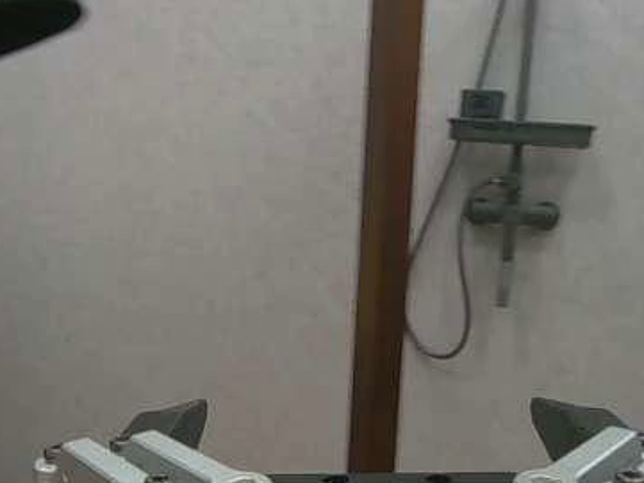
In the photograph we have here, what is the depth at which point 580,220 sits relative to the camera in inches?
55.18

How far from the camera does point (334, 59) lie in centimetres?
149.9

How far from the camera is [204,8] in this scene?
1563 mm

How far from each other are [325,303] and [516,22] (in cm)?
70.6

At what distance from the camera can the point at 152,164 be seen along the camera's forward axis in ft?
5.333

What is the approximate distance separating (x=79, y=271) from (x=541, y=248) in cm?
106.9

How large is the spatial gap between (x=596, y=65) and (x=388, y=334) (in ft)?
3.203

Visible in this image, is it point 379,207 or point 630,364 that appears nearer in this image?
point 379,207

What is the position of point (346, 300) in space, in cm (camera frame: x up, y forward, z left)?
(-12.9, 153.2, -5.6)

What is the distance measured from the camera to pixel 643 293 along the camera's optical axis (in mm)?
1384

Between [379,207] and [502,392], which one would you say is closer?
[379,207]

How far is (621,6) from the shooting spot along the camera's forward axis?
135.1 centimetres

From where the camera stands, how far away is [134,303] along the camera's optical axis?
65.56 inches

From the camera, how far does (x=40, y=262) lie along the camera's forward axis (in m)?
1.723

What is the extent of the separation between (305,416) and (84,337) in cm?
57.7

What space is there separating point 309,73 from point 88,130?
0.552 metres

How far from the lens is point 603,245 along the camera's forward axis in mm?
1395

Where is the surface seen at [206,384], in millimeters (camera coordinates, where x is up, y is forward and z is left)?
(-332, 1632, 268)

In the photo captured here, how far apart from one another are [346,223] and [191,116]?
439mm

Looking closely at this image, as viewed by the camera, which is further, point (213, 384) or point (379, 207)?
point (213, 384)

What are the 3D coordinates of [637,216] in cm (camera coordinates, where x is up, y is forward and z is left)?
(4.9, 137.5, -62.7)
